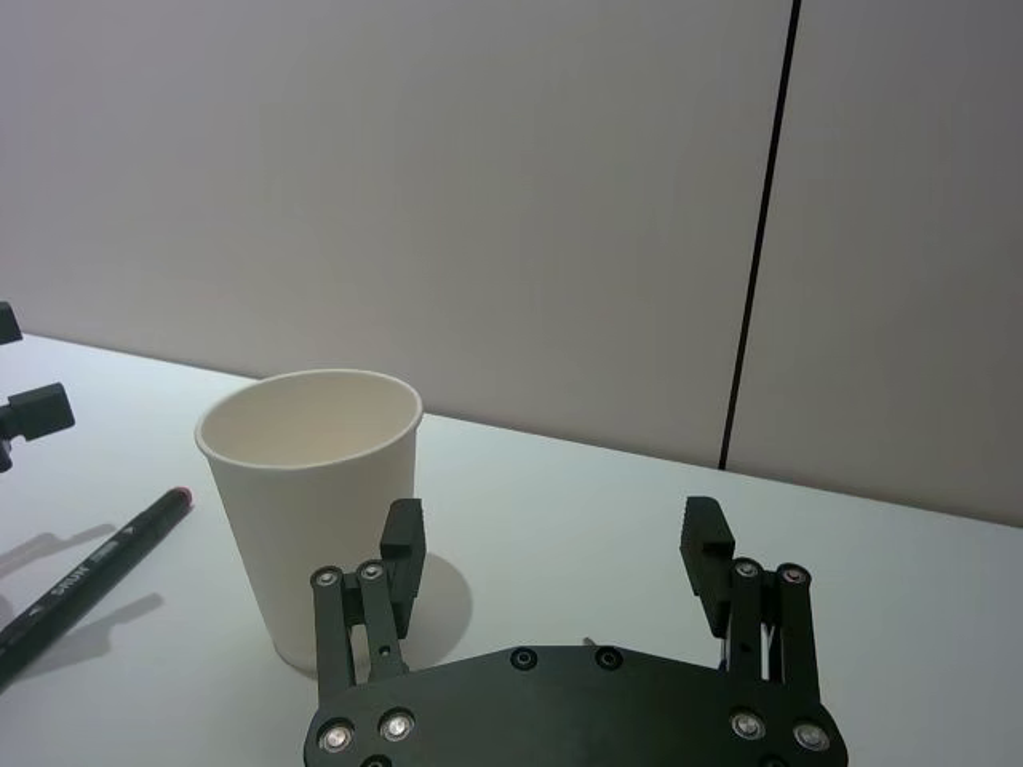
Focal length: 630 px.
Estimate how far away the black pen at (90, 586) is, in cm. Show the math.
True span ≈ 1.9 cm
Opposite edges: (75, 568), (101, 598)
Apparent span = √((101 - 75)² + (598 - 568)²) = 40 px
Depth = focal length × true span / apparent span = 630 × 1.9 / 40 = 29.9 cm
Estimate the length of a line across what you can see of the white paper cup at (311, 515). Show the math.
True span ≈ 7.3 cm
Opposite edges: (236, 544), (413, 478)
Apparent span = √((413 - 236)² + (544 - 478)²) = 189 px
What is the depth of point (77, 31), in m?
0.495
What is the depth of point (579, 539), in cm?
36.7
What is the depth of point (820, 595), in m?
0.327
